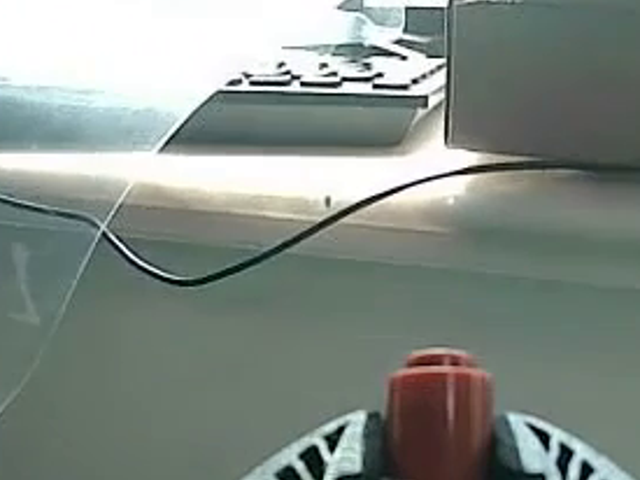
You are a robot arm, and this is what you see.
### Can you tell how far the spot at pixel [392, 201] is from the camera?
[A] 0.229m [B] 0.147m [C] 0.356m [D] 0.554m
C

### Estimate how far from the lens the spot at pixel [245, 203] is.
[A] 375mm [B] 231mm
A

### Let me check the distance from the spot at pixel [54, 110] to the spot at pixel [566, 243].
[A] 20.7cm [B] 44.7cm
A

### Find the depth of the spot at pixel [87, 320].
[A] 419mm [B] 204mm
A

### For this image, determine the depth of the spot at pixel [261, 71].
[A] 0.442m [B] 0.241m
A

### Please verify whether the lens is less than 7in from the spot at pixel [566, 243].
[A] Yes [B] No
B

